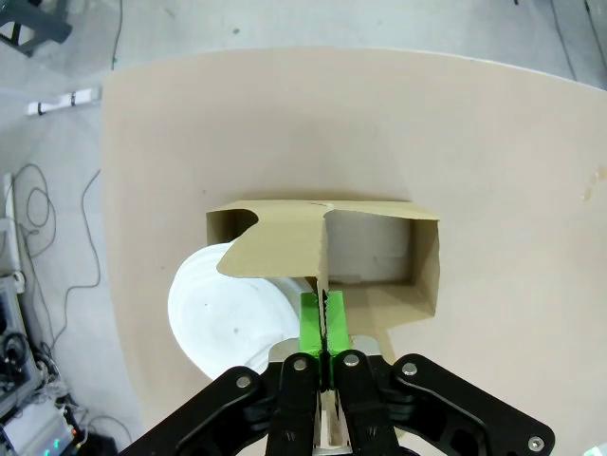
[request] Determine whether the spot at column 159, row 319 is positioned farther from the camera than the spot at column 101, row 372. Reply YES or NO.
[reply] NO.
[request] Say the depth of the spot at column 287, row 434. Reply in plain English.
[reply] About 0.082 metres.
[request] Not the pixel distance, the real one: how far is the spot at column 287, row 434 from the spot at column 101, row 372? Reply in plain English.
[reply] Just about 1.763 metres.
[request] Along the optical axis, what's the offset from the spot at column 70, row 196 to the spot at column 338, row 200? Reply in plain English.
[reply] Around -0.944 metres, I think.
